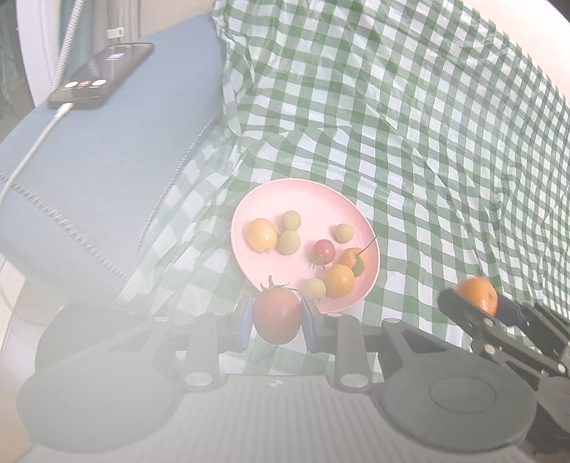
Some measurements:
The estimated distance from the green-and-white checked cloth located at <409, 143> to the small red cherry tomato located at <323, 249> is 38.8 centimetres.
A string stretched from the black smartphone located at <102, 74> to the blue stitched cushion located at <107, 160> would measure 11.4 centimetres.
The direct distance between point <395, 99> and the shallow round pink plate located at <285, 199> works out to 39.8 centimetres.
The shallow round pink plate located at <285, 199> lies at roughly 36.6 centimetres from the camera.
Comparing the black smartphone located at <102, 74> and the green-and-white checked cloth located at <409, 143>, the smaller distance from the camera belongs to the black smartphone.
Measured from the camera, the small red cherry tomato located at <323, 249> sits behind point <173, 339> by 22.7 centimetres.
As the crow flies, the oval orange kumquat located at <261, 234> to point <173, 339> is 22.0 centimetres.
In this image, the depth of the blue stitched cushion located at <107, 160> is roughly 18.5 centimetres.
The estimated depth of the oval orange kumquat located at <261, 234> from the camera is 30.3 centimetres.
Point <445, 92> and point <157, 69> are 63.5 centimetres apart.
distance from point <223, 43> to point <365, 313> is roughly 48.1 centimetres
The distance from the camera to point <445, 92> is 49.2 centimetres.
